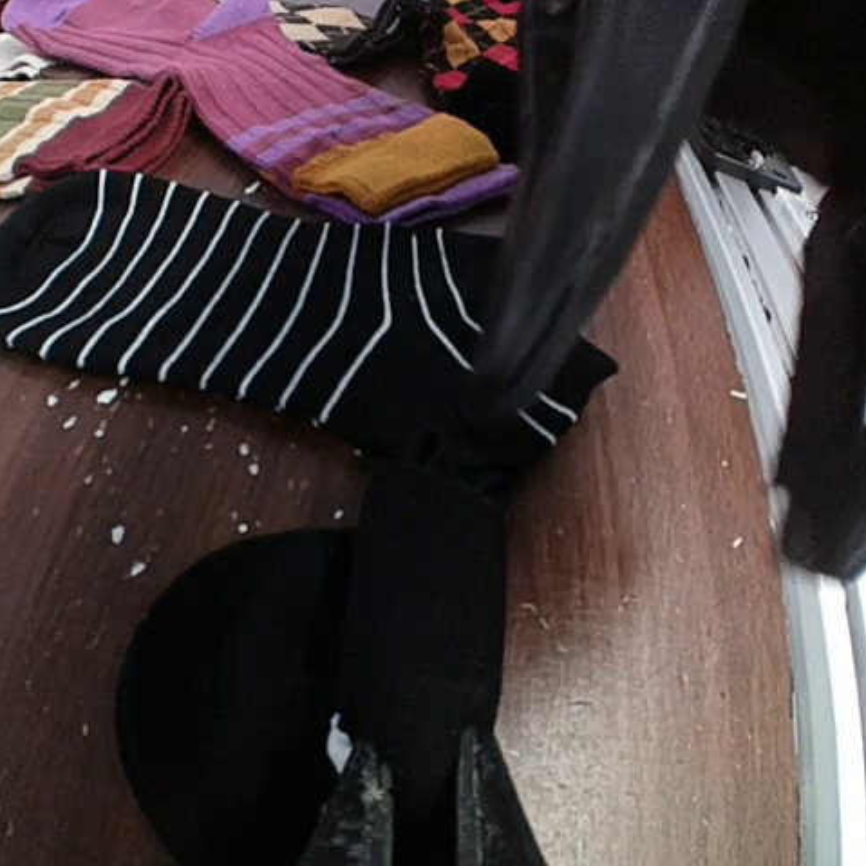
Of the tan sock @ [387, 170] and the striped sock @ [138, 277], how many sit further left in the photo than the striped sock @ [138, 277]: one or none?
none

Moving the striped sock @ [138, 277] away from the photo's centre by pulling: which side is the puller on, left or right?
left

